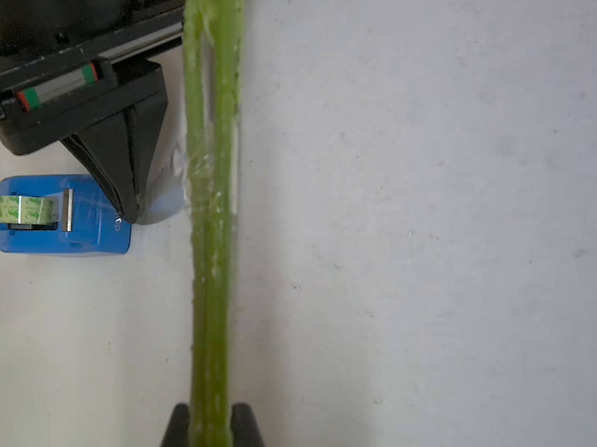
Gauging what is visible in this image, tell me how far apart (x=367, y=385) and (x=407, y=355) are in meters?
0.021

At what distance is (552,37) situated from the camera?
139 mm

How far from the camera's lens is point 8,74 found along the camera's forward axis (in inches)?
4.13

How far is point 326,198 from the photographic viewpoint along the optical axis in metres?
0.169

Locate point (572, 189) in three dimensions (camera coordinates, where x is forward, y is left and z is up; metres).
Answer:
(0.136, -0.082, 0.010)

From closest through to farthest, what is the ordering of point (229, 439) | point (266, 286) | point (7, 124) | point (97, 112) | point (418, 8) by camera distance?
point (229, 439)
point (7, 124)
point (97, 112)
point (418, 8)
point (266, 286)

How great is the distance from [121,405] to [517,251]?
0.237 m

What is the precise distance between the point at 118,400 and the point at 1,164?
29.6 cm

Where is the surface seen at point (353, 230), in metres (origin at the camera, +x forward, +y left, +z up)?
(0.163, -0.021, -0.003)

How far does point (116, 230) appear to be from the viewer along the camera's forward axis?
0.218 m

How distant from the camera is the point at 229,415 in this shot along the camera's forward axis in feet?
0.258

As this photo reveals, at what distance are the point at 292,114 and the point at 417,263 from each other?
8.4 cm

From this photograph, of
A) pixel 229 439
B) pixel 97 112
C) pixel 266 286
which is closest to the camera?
pixel 229 439

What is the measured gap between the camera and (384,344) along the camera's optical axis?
157 mm

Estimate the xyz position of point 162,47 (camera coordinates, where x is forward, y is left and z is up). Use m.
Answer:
(0.153, 0.062, 0.075)

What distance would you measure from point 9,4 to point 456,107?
16.8 centimetres

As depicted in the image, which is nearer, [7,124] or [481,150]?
[7,124]

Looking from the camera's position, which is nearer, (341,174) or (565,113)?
(565,113)

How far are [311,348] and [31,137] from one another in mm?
146

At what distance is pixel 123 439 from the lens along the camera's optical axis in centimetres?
22.5

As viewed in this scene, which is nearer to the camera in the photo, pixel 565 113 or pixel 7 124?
pixel 7 124

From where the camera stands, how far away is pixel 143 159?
0.577 feet

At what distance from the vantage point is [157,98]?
6.28 inches
